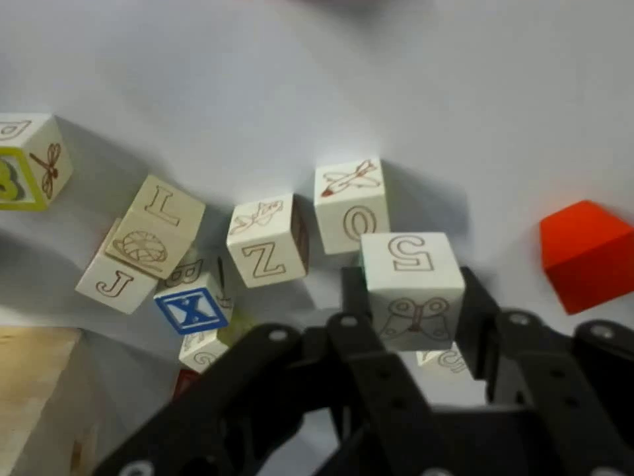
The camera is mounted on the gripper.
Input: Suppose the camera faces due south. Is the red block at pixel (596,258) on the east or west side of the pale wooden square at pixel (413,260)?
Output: west
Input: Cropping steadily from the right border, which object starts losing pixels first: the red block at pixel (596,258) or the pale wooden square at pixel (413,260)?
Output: the red block
